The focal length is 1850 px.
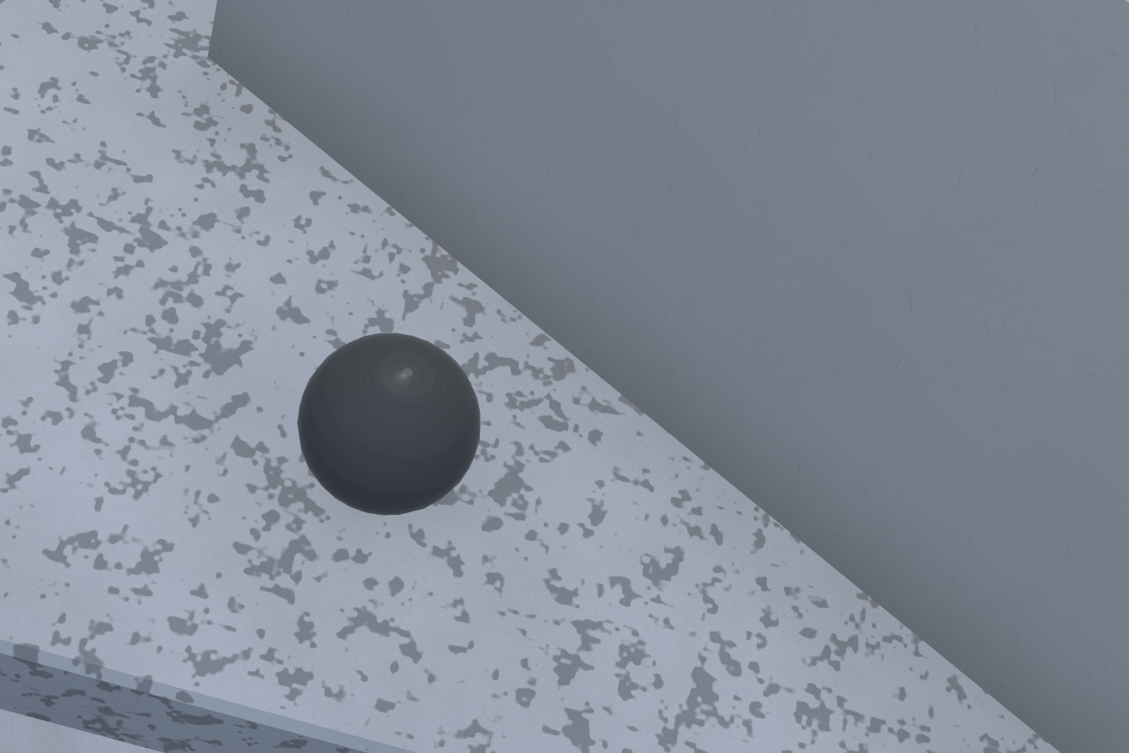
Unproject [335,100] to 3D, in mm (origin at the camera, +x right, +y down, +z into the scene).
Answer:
(-57, -68, 457)

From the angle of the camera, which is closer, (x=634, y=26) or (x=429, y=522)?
(x=634, y=26)

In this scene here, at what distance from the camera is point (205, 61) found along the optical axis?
47.8 cm

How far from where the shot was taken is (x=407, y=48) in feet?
1.409

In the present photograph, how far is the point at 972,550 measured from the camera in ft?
1.337

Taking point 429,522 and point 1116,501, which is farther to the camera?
point 429,522

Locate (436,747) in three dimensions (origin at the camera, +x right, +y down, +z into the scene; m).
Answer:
(-0.027, 0.077, 0.385)

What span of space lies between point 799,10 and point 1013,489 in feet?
0.368

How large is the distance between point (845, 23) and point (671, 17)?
41mm

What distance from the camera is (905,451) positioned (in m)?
0.403

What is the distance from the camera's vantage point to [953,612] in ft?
1.386

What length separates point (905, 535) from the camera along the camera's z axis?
1.372 feet

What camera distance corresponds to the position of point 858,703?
420 millimetres

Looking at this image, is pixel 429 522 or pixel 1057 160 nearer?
pixel 1057 160

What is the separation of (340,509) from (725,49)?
0.132m

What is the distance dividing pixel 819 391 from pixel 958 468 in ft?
0.114

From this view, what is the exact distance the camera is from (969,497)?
399mm
